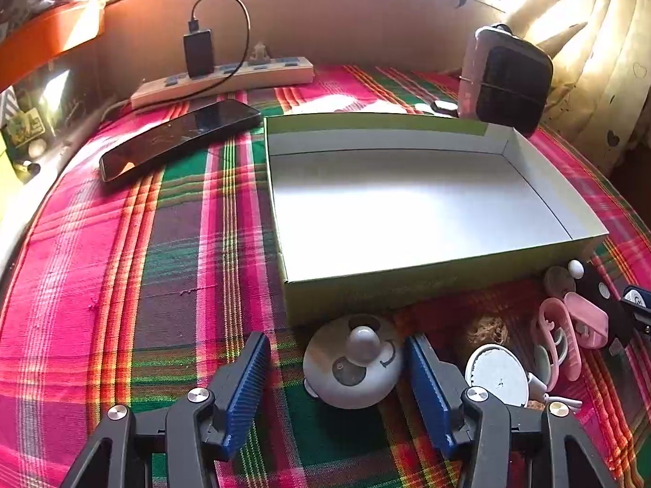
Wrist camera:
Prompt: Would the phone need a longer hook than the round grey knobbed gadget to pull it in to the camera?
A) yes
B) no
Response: A

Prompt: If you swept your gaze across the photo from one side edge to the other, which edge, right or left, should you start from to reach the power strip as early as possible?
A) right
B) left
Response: B

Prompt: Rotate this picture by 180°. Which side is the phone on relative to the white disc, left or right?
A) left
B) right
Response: B

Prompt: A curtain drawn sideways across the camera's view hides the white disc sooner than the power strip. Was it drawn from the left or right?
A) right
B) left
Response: A

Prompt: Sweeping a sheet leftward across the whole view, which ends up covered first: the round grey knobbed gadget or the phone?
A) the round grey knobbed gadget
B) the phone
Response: A

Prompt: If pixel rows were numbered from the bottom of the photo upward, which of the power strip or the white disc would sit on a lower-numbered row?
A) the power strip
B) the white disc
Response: B

